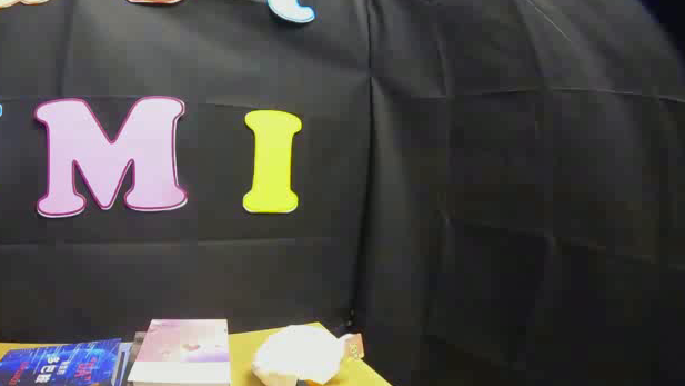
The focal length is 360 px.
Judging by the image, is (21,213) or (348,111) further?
(348,111)

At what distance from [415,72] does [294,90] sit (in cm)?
41.1

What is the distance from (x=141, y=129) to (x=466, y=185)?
2.781 ft

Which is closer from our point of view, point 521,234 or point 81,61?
point 81,61

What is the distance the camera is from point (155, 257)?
0.741m

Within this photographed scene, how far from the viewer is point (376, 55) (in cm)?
118.5

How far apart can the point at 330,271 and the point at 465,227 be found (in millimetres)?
413

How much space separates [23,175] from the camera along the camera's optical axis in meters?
0.570

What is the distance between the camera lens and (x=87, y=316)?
63.9 centimetres

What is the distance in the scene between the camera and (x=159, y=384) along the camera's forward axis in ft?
1.300

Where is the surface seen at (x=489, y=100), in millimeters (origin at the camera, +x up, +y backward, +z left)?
(297, -942, -433)

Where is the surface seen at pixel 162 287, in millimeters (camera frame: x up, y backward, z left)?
(-253, -747, 413)

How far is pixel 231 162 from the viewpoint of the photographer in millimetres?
850

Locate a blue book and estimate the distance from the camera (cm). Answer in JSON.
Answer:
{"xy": [51, 369], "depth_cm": 38.7}

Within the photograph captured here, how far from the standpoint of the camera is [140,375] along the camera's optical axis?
400 millimetres

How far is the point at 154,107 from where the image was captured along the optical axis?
0.742 meters

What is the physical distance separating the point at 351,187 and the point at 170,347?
0.701 meters

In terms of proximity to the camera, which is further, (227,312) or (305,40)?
(305,40)
